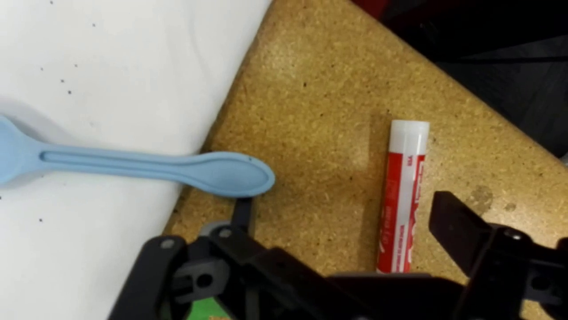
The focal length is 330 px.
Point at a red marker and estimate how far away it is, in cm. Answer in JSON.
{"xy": [409, 131], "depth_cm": 15.9}
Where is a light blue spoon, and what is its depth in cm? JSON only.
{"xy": [231, 174], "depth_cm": 14.2}
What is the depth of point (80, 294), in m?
0.145
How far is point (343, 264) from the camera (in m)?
0.175
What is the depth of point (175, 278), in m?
0.097
